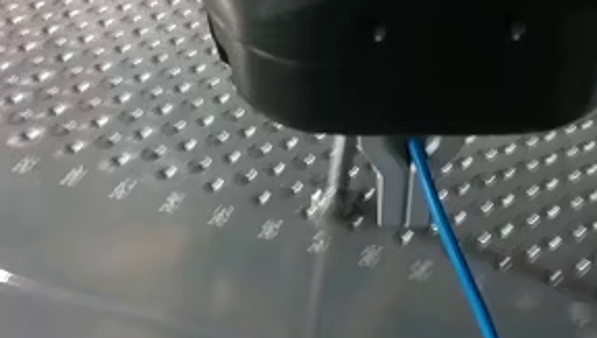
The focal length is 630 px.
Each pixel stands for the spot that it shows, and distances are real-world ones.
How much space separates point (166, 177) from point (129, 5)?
0.15 m

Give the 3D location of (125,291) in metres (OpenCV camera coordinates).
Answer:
(-0.058, 0.041, 0.216)

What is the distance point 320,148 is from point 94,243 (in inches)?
4.17

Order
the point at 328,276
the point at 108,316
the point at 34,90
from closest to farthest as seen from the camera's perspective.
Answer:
the point at 108,316 → the point at 328,276 → the point at 34,90

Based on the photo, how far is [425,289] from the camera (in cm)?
22.8

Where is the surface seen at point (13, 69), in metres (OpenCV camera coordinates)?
(-0.132, -0.046, 0.310)

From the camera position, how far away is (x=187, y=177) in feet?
0.86

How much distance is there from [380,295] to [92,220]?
109 mm

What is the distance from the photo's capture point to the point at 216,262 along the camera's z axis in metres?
0.23

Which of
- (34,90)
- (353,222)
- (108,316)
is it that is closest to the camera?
(108,316)

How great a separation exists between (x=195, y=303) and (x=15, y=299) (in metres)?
0.06

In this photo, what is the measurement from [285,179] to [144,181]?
2.23 inches

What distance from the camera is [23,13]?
35.1 centimetres

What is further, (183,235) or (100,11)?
(100,11)

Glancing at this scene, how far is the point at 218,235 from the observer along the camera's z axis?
0.24m

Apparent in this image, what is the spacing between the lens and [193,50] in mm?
341

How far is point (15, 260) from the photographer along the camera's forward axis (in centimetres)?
22.2

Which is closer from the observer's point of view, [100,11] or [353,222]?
[353,222]

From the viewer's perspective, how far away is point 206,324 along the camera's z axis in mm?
208

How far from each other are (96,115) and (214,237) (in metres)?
0.09

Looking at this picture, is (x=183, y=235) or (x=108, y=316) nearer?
(x=108, y=316)

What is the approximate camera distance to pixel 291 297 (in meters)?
0.22

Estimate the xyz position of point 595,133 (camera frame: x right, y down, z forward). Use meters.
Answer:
(0.156, -0.019, 0.320)
